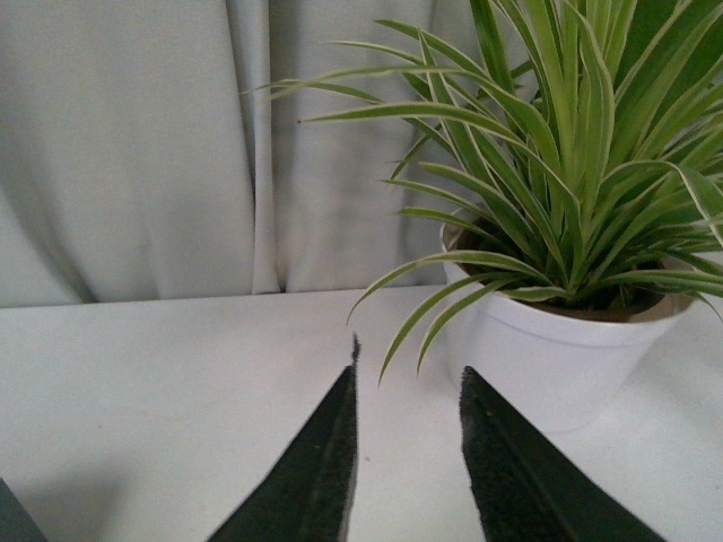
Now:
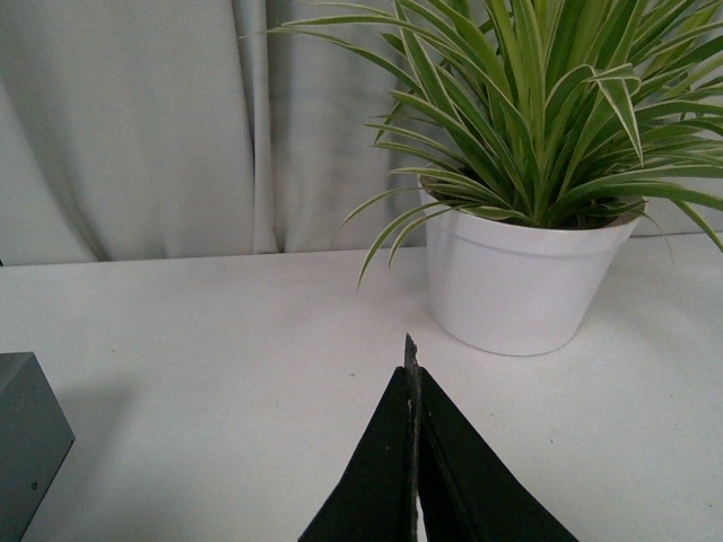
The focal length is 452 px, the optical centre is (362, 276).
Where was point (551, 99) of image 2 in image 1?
[609, 178]
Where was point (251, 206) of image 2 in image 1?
[251, 248]
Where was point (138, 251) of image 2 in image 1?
[127, 291]
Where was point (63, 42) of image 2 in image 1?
[36, 76]
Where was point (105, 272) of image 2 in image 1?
[91, 318]
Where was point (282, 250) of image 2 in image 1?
[284, 289]
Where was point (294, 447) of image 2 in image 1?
out of view
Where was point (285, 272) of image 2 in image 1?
[288, 318]
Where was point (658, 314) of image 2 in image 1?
[692, 374]
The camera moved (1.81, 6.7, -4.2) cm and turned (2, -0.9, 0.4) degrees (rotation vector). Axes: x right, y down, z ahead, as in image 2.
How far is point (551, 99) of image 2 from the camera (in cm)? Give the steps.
Match in image 1: (609, 178)
Lens distortion: small
Without the rotation = (609, 178) rotated by (-2, 0.9, -0.4) degrees = (616, 192)
Parallax in y = 192 - 99 = 93 px
Pixels from centre = 192 - 276 = -84 px
Depth = (focal length × move down - pixels from centre × move ahead) / parallax = (452 × 6.7 - (-84) × (-4.2)) / 93 = (3028.4 - 352.8) / 93 = 2675.6 / 93 = 28.8 cm
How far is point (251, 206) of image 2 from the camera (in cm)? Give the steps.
Match in image 1: (251, 248)
Lens distortion: small
Without the rotation = (251, 248) rotated by (-2, 0.9, -0.4) degrees = (259, 265)
Parallax in y = 265 - 206 = 59 px
Pixels from centre = 265 - 276 = -11 px
Depth = (focal length × move down - pixels from centre × move ahead) / parallax = (452 × 6.7 - (-11) × (-4.2)) / 59 = (3028.4 - 46.2) / 59 = 2982.2 / 59 = 50.5 cm
